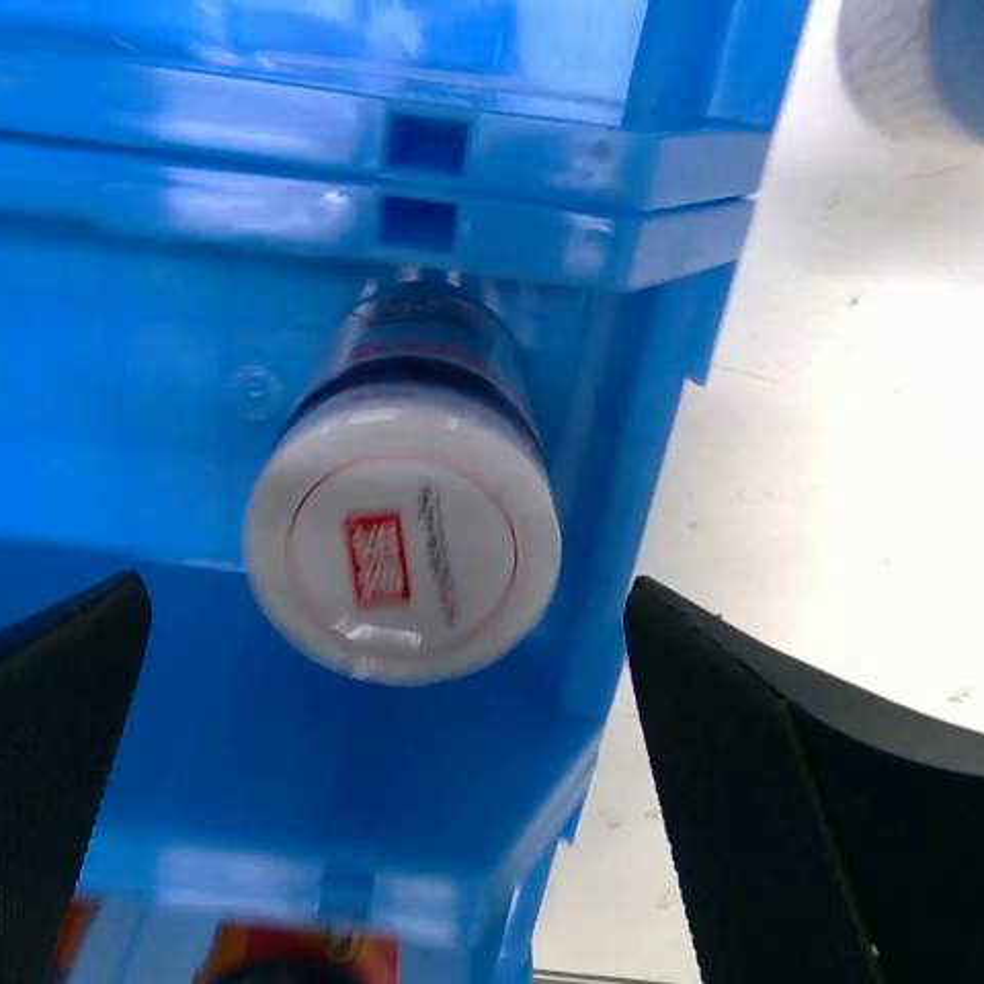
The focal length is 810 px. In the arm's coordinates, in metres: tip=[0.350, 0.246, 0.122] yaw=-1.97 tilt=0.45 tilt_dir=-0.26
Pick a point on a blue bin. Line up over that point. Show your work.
Blue bin: pixel (138, 158)
Spot straight below the gripper: (388, 575)
Gap right in the picture ≈ -0.033 m
Gap up in the picture ≈ 0.075 m
Picture right, in the arm's axes = (cos(yaw), sin(yaw)) = (cos(-1.97), sin(-1.97)) = (-0.389, -0.921)
Picture up, in the arm's axes = (-sin(yaw), cos(yaw)) = (0.921, -0.389)
Move = gap right × picture right + gap up × picture up = -0.033 × (-0.389, -0.921) + 0.075 × (0.921, -0.389) = (0.082, 0.001) m
Target = tip + move = (0.350, 0.246) + (0.082, 0.001) = (0.432, 0.247) m
Length of the move = √(0.082² + 0.001²) = 0.082 m
Already lined up (within 0.02 m)? 0.082 ≥ 0.02, so no
